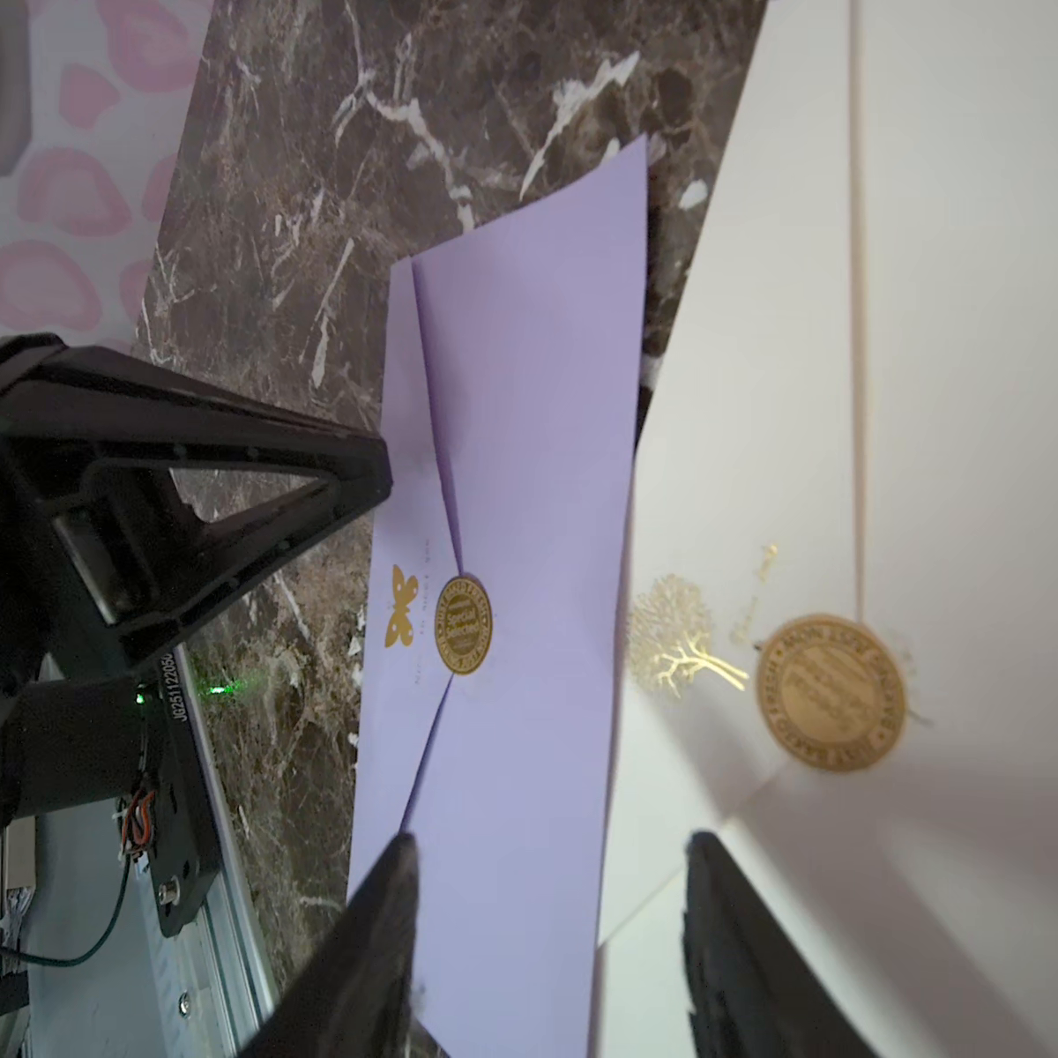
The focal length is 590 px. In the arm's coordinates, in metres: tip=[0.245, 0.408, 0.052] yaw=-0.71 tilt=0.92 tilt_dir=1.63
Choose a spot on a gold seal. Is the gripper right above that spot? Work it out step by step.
Gold seal: pixel (832, 692)
Where the gripper would land: (675, 813)
Error right in the image: about 0.032 m
Error up in the image: about 0.025 m
Image right, in the arm's axes = (cos(yaw), sin(yaw)) = (cos(-0.71), sin(-0.71)) = (0.758, -0.652)
Image up, in the arm's axes = (-sin(yaw), cos(yaw)) = (0.652, 0.758)
Move = error right * image right + error up * image up = 0.032 * (0.758, -0.652) + 0.025 * (0.652, 0.758) = (0.041, -0.002) m
Goal = tip + move = (0.245, 0.408) + (0.041, -0.002) = (0.286, 0.406) m
Length of the move = sqrt(0.041^2 + (-0.002)^2) = 0.041 m
Lined up (within 0.02 m)? 0.041 >= 0.02, so no
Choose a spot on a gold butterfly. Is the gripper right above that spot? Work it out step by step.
Gold butterfly: pixel (404, 582)
Where the gripper would land: (675, 813)
Error right in the image: about -0.097 m
Error up in the image: about 0.048 m
Image right, in the arm's axes = (cos(yaw), sin(yaw)) = (cos(-0.71), sin(-0.71)) = (0.758, -0.652)
Image up, in the arm's axes = (-sin(yaw), cos(yaw)) = (0.652, 0.758)
Move = error right * image right + error up * image up = -0.097 * (0.758, -0.652) + 0.048 * (0.652, 0.758) = (-0.042, 0.100) m
Goal = tip + move = (0.245, 0.408) + (-0.042, 0.100) = (0.203, 0.508) m
Length of the move = sqrt((-0.042)^2 + 0.100^2) = 0.108 m
Lined up (within 0.02 m)? 0.108 >= 0.02, so no
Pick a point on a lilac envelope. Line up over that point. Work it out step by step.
Lilac envelope: pixel (515, 306)
Where the gripper would land: (675, 813)
Error right in the image: about -0.042 m
Error up in the image: about 0.117 m
Image right, in the arm's axes = (cos(yaw), sin(yaw)) = (cos(-0.71), sin(-0.71)) = (0.758, -0.652)
Image up, in the arm's axes = (-sin(yaw), cos(yaw)) = (0.652, 0.758)
Move = error right * image right + error up * image up = -0.042 * (0.758, -0.652) + 0.117 * (0.652, 0.758) = (0.044, 0.116) m
Goal = tip + move = (0.245, 0.408) + (0.044, 0.116) = (0.289, 0.524) m
Length of the move = sqrt(0.044^2 + 0.116^2) = 0.124 m
Lined up already (within 0.02 m)? 0.124 >= 0.02, so no
